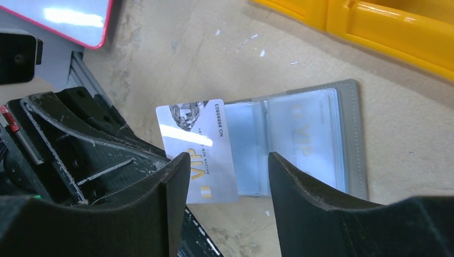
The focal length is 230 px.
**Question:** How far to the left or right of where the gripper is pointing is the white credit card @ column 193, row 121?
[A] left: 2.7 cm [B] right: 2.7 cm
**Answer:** A

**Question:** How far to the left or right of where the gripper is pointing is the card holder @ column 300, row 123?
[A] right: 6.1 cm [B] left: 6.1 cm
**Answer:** A

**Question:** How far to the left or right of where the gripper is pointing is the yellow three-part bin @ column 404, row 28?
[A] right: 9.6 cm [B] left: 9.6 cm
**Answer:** A

